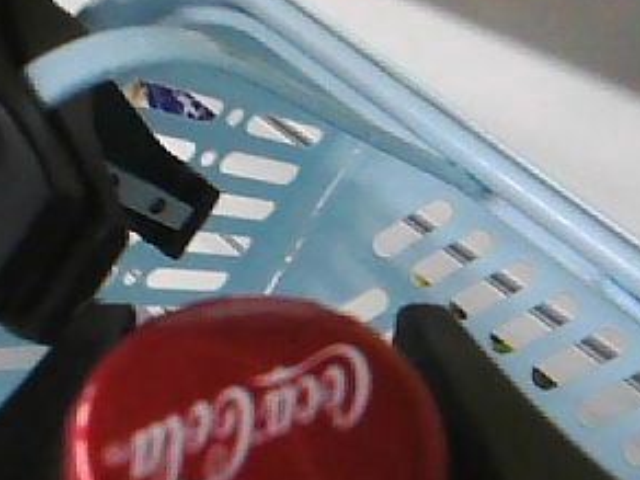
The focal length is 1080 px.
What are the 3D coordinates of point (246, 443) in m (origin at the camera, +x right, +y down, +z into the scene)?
(-0.005, 0.014, 0.076)

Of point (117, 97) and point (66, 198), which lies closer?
point (66, 198)

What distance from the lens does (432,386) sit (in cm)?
10.1

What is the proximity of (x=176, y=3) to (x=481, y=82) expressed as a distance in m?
0.432

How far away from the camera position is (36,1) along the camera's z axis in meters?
0.201

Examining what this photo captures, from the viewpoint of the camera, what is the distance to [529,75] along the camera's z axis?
2.122 feet

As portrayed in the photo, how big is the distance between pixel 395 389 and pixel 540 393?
12.03 inches

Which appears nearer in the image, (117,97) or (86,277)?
(86,277)

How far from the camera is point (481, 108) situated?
2.094 ft

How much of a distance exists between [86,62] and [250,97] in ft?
0.188

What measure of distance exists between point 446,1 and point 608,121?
0.565ft

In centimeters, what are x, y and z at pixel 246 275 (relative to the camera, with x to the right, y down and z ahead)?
(-2.9, 1.4, 43.2)

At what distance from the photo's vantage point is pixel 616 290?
21.3 centimetres

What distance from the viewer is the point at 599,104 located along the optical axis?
61.0 centimetres

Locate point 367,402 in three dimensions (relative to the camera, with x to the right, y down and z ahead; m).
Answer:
(0.003, 0.012, 0.081)

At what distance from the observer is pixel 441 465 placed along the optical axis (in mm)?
81

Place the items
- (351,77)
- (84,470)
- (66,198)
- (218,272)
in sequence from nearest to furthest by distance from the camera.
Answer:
1. (84,470)
2. (66,198)
3. (351,77)
4. (218,272)

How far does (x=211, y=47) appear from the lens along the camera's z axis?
0.209 m

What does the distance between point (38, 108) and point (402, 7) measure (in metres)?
0.580

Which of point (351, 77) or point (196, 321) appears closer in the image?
point (196, 321)

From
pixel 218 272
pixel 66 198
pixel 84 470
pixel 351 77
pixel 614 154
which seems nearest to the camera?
pixel 84 470

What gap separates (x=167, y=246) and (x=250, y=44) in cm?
5.8

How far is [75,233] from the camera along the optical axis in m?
0.176
